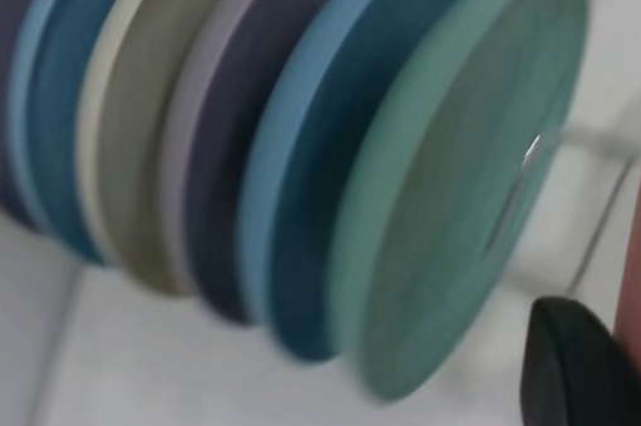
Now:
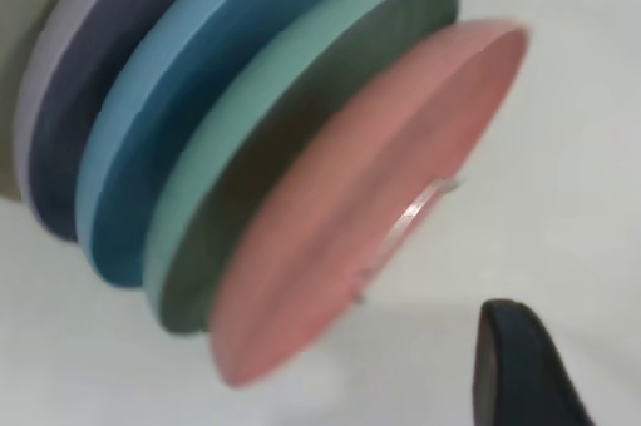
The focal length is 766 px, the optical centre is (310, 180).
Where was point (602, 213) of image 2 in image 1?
out of view
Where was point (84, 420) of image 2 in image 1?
out of view
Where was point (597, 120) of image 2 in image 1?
out of view
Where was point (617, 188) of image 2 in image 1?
out of view
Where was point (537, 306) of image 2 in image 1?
out of view
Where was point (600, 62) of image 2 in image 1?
out of view
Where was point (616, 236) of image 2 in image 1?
out of view
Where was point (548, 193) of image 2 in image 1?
out of view
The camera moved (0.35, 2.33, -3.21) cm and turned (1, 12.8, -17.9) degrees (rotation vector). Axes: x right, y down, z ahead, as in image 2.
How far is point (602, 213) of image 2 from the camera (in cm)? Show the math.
In image 1: out of view, so can't triangulate
Estimated depth: about 44.0 cm
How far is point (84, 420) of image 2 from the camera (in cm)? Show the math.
In image 1: out of view, so can't triangulate
Estimated depth: about 46.3 cm
